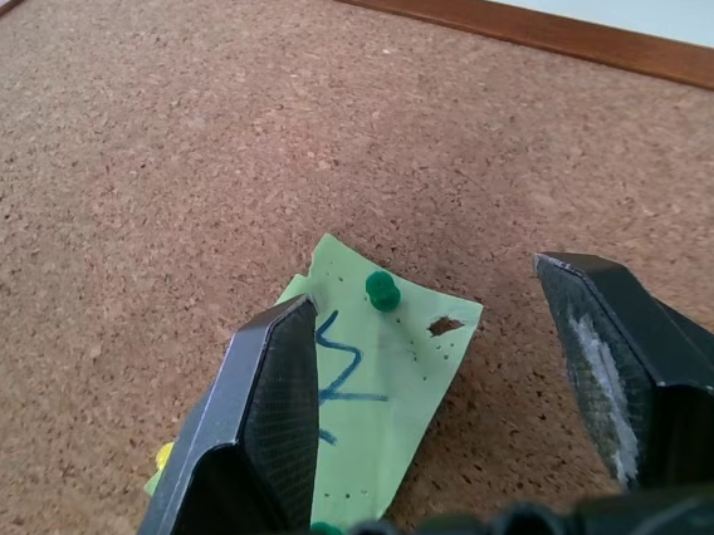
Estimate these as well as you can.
Q: camera-to-pixel [176, 205] minus camera-to-pixel [385, 388]? Answer in mm.
A: ~40 mm
Q: camera-to-pixel [571, 55] minus camera-to-pixel [465, 485]? Answer in mm.
A: ~68 mm
Q: camera-to-pixel [368, 58] minus camera-to-pixel [152, 239]? Answer in mm.
A: ~34 mm
Q: the depth at pixel [391, 18]? Answer in mm.
A: ~199 mm
Q: Distance of pixel [391, 18] relative to pixel [152, 239]? Answer in mm.
A: ~128 mm
